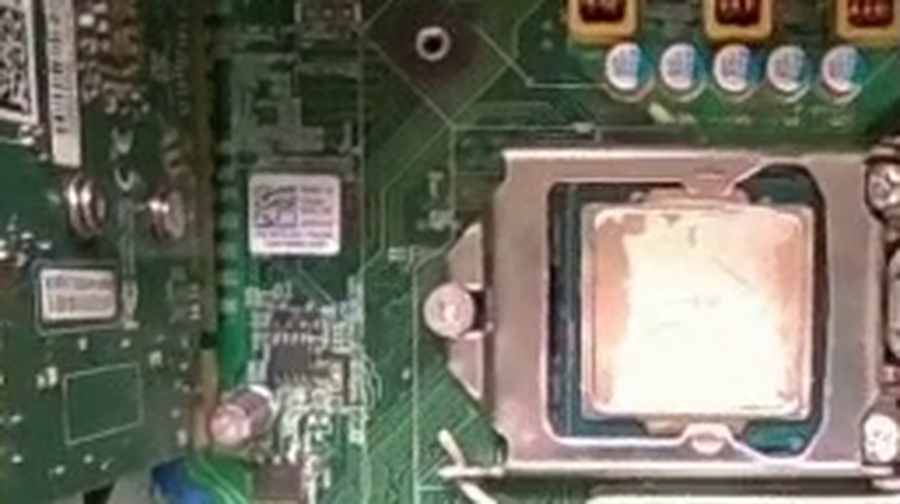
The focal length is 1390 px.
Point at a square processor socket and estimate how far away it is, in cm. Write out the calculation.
Pixel: (695, 281)
Endpoints: (583, 309), (810, 309)
Span in pixels = 810 - 583 = 227 px
True span ≈ 3.2 cm
Depth = focal length · true span / span in pixels = 1390 · 3.2 / 227 = 19.6 cm
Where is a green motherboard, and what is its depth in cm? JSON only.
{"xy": [796, 159], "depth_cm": 19.2}
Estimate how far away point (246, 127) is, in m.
0.196
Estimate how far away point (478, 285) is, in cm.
19.6
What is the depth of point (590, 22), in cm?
19.1
